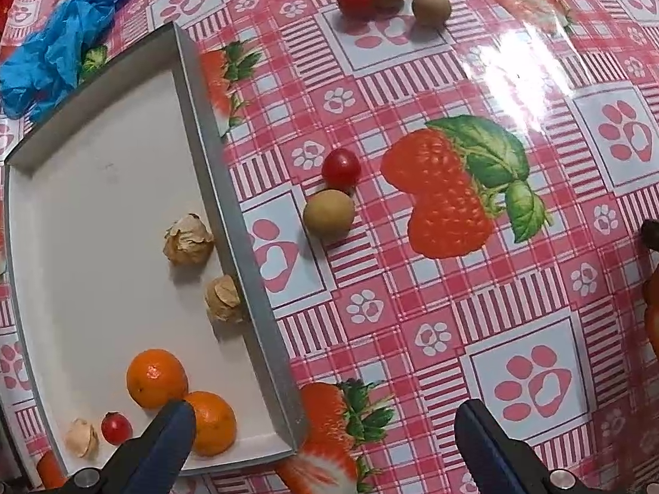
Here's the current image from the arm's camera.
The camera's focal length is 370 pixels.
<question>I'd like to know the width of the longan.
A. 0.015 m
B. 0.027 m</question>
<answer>B.</answer>
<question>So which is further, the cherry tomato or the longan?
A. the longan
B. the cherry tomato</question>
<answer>B.</answer>
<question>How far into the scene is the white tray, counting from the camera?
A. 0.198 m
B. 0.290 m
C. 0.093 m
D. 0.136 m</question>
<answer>A.</answer>
